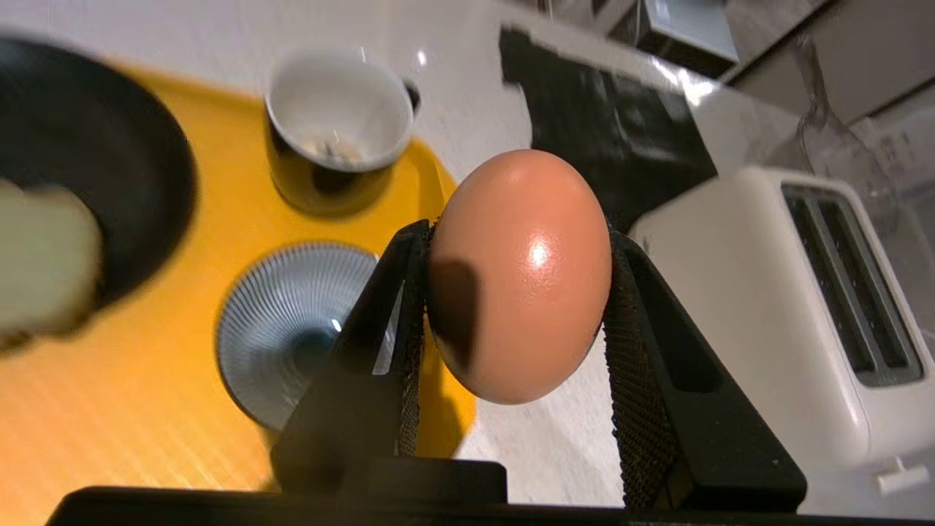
I want to know how far the yellow tray at (x=121, y=417) is from the brown egg at (x=521, y=242).
A) 173 mm B) 252 mm C) 366 mm
B) 252 mm

Would the brown egg go between two walls 88 mm apart?
A) Yes B) No
A) Yes

How far back from the lens is the brown egg?
A) 213 mm B) 100 mm
B) 100 mm

I'd like the real length of the brown egg, please.
A) 60 mm B) 29 mm C) 42 mm
A) 60 mm

How far off is the yellow tray from whoever took this picture?
A) 112 mm B) 242 mm C) 1126 mm D) 522 mm
B) 242 mm

